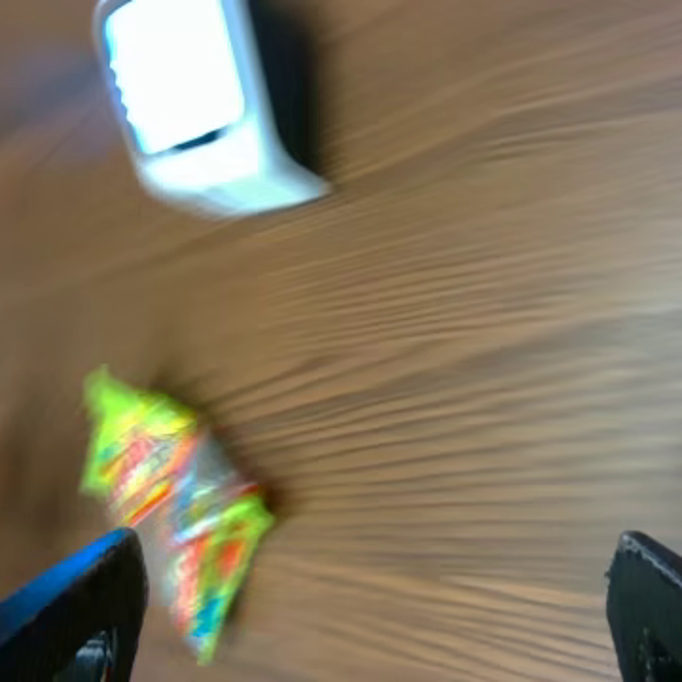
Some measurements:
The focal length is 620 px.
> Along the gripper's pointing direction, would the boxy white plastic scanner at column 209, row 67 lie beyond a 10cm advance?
yes
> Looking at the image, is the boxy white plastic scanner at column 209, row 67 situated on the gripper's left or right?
Left, that's it.
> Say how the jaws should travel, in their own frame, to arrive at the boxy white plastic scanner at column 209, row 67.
Move 8.3cm to the left, 6.7cm up and 25.7cm forward.
